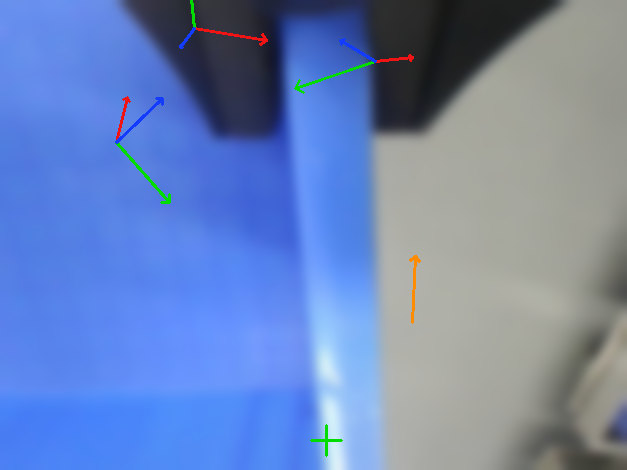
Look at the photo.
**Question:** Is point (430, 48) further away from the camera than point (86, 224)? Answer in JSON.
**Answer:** {"estimate": false}

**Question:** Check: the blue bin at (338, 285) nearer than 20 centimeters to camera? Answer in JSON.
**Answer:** {"estimate": true}

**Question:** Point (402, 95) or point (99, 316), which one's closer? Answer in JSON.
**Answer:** {"estimate": "point (402, 95)"}

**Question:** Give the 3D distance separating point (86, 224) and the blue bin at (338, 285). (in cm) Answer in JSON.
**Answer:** {"estimate_cm": 22.7}

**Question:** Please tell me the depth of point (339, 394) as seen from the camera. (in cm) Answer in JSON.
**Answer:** {"estimate_cm": 11.3}

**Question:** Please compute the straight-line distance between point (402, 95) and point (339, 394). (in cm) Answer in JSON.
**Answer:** {"estimate_cm": 5.8}

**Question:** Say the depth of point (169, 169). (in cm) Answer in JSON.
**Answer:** {"estimate_cm": 28.4}

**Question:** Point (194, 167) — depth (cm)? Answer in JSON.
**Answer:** {"estimate_cm": 28.1}

